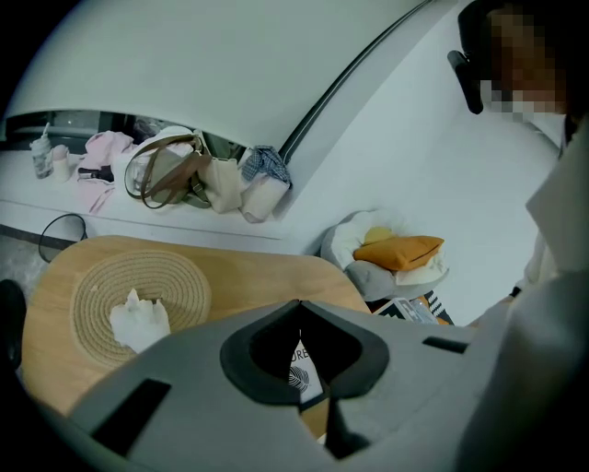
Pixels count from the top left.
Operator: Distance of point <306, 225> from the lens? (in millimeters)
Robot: 857 mm
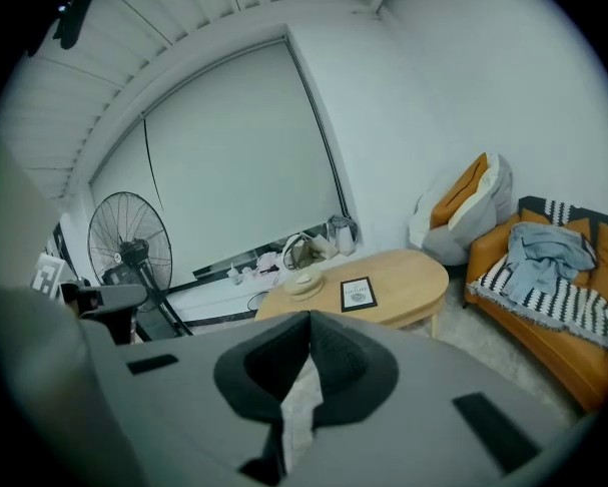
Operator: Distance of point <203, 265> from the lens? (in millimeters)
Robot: 1435 mm
